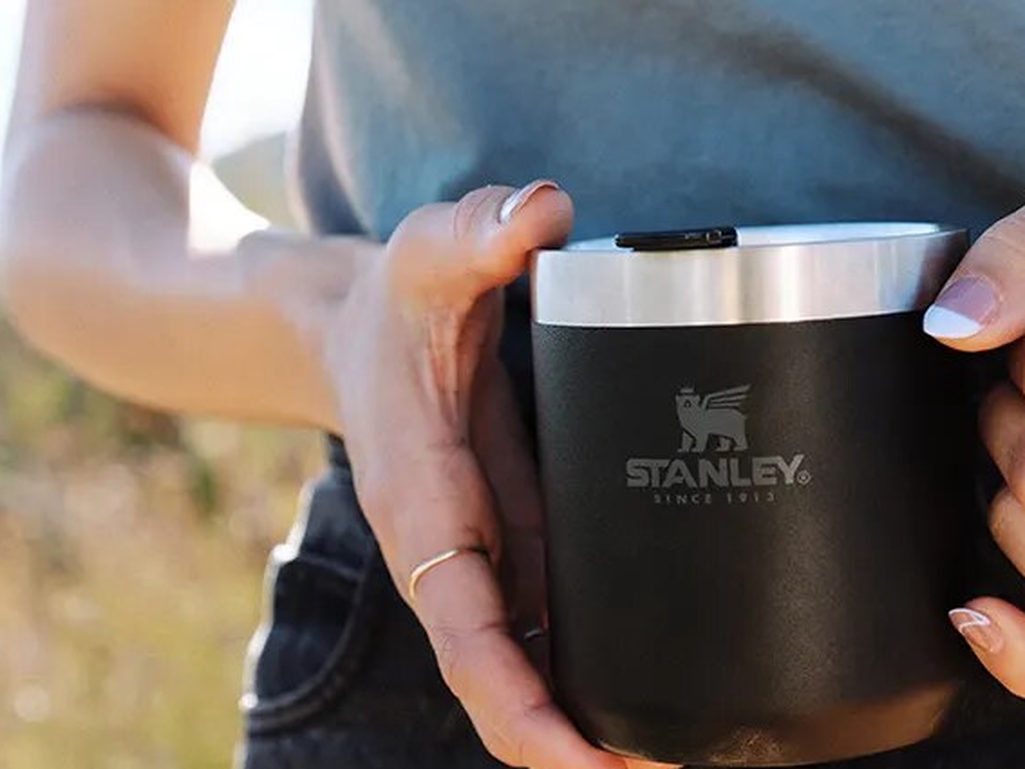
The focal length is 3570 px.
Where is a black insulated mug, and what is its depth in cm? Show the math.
Location: (752, 489)
Edge pixels: (740, 228), (765, 764)
Size in the image = sqrt((765 - 740)^2 + (764 - 228)^2) = 537 px
True size: about 10.6 cm
Distance from the camera = focal length * true size / size in the image = 3570 * 10.6 / 537 = 70.5 cm
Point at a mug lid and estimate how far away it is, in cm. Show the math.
Location: (742, 272)
Edge pixels: (534, 290), (968, 246)
Size in the image = sqrt((968 - 534)^2 + (290 - 246)^2) = 436 px
True size: about 8.5 cm
Distance from the camera = focal length * true size / size in the image = 3570 * 8.5 / 436 = 69.6 cm
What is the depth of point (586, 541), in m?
0.72
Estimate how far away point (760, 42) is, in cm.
82.3
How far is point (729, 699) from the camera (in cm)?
71.5
